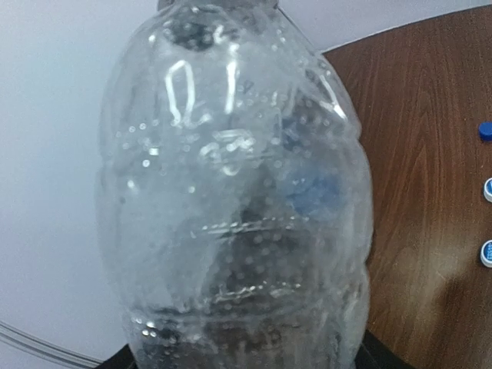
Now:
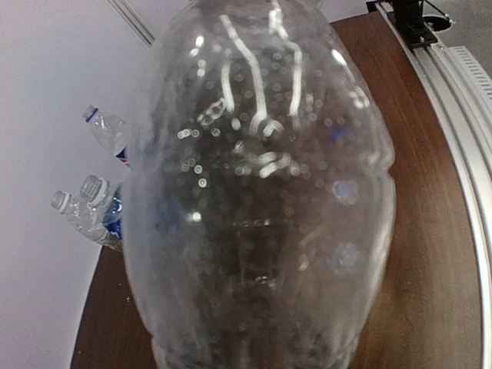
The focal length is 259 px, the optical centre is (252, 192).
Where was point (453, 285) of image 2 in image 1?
out of view
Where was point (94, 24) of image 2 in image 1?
out of view
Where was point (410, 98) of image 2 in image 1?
out of view
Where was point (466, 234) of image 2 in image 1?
out of view
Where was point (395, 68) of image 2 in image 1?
out of view
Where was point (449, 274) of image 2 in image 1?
out of view
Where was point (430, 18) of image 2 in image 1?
out of view
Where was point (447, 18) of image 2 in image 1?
out of view
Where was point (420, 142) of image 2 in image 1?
out of view
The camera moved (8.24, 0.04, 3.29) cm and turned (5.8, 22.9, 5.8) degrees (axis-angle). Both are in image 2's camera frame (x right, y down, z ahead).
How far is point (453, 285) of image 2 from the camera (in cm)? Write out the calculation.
Same point in image 1: out of view, so can't triangulate
Depth ≈ 19.7 cm
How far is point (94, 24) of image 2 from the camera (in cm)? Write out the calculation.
Same point in image 1: out of view, so can't triangulate
Depth ≈ 57.7 cm
